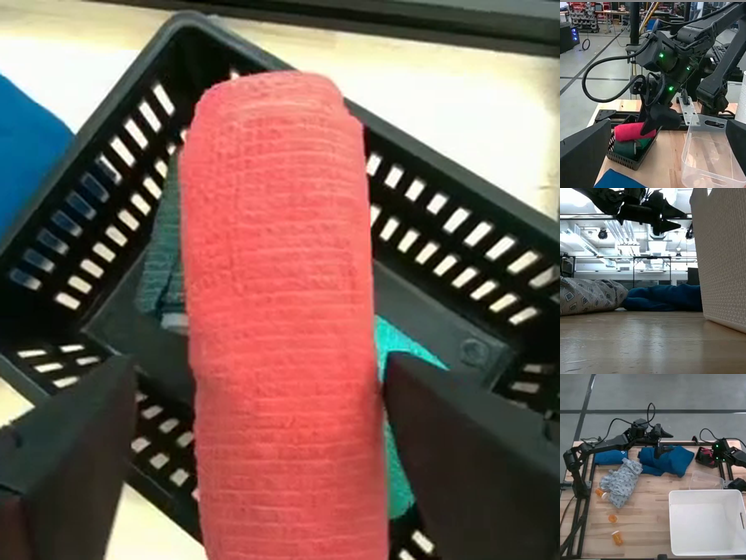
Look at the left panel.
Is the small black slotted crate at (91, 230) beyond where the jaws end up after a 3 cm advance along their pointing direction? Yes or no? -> Yes
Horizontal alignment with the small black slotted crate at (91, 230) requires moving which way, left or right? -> The small black slotted crate at (91, 230)? left.
